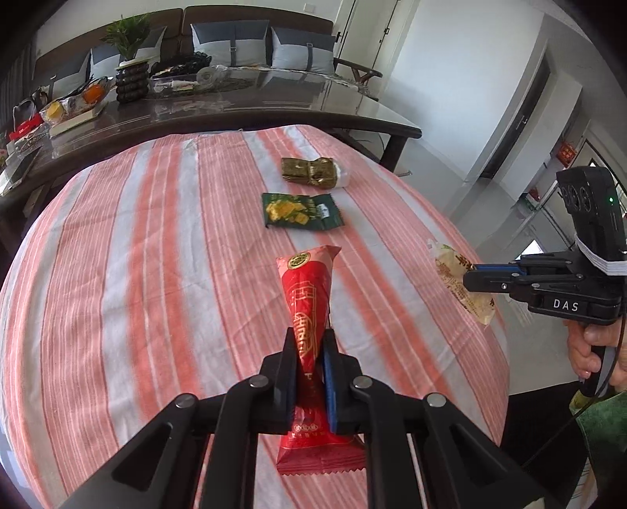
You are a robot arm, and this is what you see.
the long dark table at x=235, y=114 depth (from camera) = 15 inches
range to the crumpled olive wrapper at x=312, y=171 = 12 inches
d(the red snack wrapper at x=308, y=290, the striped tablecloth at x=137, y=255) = 7 inches
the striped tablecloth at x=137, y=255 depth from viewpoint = 7 inches
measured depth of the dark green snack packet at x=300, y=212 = 10 inches
